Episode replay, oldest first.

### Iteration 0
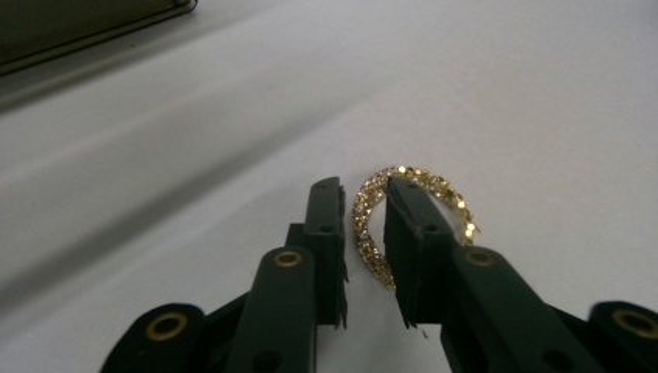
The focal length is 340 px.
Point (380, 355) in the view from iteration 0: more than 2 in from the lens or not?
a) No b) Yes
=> b)
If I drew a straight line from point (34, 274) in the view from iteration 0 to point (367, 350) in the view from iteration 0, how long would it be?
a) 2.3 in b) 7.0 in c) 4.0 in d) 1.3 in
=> c)

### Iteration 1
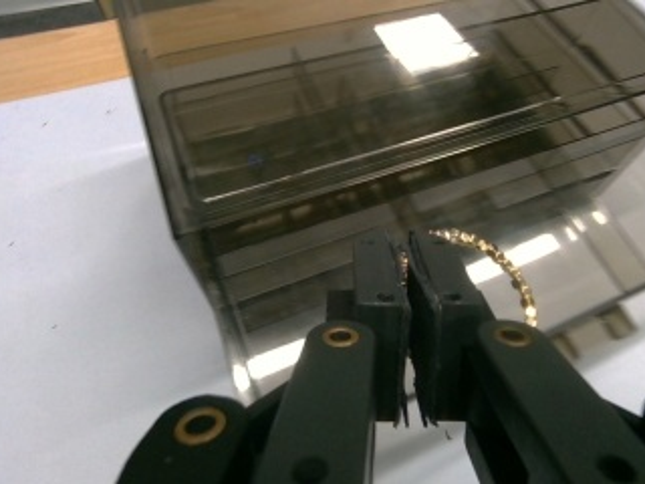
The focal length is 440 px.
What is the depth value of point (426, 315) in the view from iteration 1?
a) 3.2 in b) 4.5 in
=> a)
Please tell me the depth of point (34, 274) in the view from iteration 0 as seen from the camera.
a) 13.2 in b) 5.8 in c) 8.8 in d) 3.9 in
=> d)

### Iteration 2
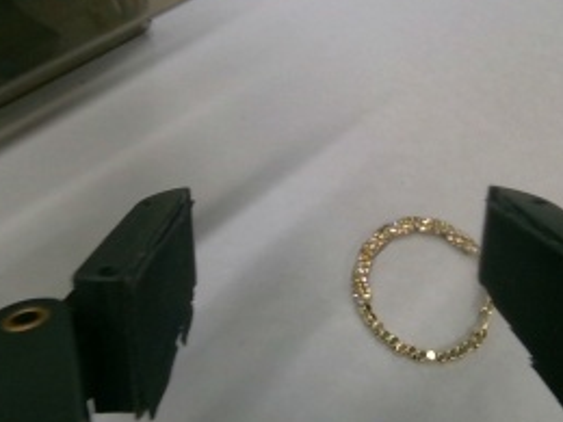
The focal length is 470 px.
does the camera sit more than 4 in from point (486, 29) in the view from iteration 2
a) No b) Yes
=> b)
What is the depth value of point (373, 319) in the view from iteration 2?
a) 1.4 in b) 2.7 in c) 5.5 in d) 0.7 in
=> c)
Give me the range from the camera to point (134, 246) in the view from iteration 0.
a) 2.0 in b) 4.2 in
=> b)
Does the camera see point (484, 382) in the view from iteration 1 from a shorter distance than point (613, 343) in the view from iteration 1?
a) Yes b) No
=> a)
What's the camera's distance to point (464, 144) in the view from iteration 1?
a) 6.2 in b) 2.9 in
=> a)
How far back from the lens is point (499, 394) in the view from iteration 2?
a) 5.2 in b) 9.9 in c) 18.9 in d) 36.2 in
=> a)
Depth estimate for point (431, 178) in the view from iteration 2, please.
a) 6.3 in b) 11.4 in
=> a)
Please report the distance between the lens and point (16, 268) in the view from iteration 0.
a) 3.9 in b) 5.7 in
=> a)
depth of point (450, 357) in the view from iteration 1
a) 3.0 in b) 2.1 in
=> a)
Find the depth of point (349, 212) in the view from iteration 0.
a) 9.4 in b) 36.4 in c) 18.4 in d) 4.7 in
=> d)
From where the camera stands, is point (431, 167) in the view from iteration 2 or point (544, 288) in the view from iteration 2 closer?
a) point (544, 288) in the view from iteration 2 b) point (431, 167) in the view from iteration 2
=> a)
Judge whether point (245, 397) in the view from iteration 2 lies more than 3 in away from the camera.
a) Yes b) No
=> a)
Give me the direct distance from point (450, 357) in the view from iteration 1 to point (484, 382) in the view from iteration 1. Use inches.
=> 0.4 in
